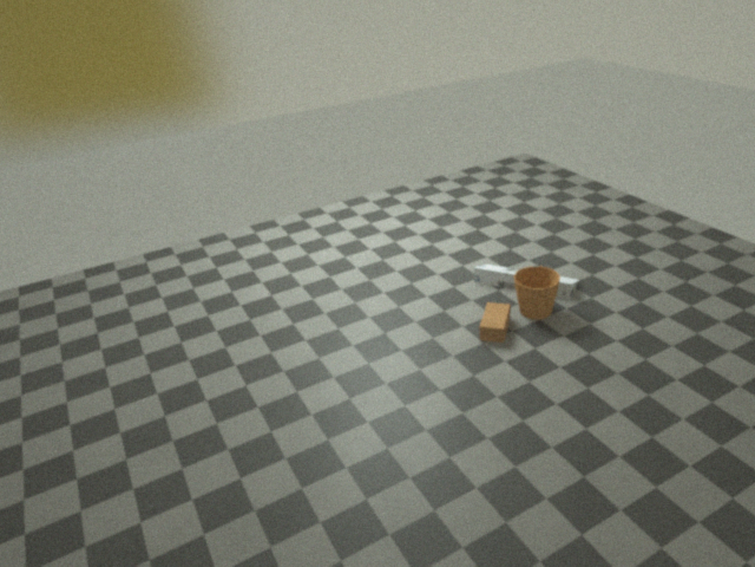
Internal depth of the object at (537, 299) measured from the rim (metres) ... 0.054m
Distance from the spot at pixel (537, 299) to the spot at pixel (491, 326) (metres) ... 0.078m
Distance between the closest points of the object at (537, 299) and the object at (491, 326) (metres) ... 0.014m
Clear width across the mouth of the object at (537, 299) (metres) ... 0.061m
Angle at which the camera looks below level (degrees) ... 30°
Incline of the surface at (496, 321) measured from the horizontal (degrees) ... 1°
